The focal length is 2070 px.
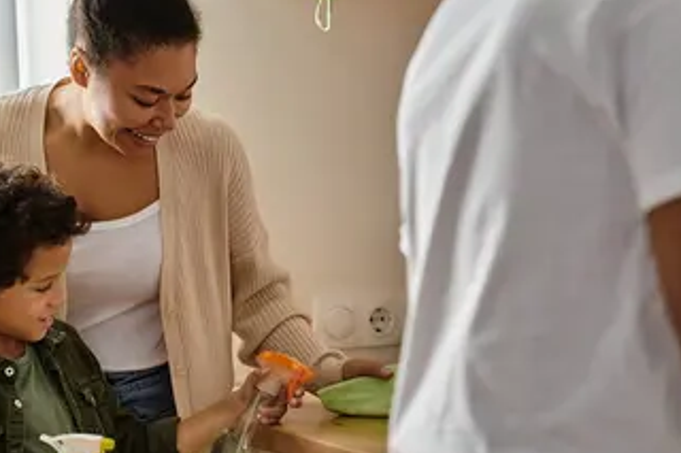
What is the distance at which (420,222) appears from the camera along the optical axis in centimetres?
149

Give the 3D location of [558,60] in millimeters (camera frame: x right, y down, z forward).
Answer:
(145, -110, 1373)

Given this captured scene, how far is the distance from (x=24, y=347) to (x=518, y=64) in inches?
49.6

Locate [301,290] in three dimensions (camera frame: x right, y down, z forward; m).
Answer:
(-0.06, 0.10, 3.12)

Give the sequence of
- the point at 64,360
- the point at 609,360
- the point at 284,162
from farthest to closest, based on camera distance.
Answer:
the point at 284,162 → the point at 64,360 → the point at 609,360

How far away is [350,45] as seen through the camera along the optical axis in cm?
315

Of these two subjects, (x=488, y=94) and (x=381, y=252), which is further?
(x=381, y=252)

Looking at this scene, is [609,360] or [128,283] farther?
[128,283]

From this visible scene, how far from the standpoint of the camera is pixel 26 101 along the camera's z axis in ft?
9.00

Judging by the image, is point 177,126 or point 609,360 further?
point 177,126

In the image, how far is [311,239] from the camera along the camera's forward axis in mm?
3130

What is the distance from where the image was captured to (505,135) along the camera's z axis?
140 cm

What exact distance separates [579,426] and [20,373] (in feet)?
4.04

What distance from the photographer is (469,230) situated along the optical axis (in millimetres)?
1432

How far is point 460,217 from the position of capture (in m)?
1.44

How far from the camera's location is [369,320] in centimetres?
315

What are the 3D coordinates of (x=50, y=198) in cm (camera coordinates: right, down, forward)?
(-34, -3, 243)

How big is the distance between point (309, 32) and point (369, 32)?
0.32 ft

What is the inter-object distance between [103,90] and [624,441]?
1.37 metres

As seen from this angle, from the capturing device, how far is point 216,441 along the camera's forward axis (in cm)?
273

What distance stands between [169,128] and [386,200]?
648 millimetres

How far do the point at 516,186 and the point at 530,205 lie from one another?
2cm

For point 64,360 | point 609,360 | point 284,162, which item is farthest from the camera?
point 284,162
